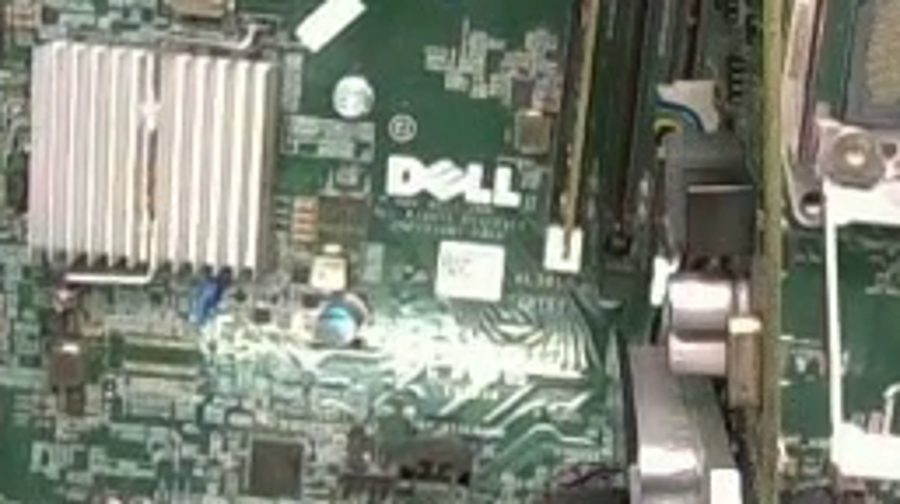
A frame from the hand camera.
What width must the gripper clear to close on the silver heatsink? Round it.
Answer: 5 centimeters
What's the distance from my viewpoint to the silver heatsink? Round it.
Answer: 26 centimeters
